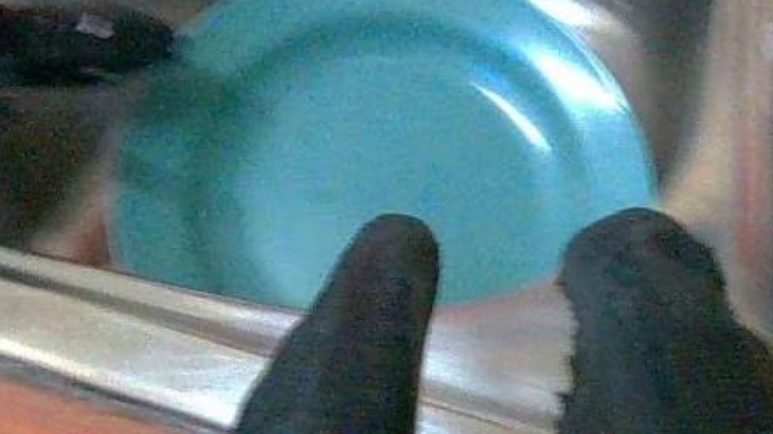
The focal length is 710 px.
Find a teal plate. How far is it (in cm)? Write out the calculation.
Location: (387, 132)
Endpoints: (120, 140), (634, 122)
Span in pixels = sqrt((634 - 120)**2 + (140 - 122)**2) = 514 px
Actual span ~ 21.9 cm
Depth = focal length * actual span / span in pixels = 710 * 21.9 / 514 = 30.3 cm
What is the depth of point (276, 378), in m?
0.069
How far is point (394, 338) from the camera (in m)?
0.074
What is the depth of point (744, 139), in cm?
19.8
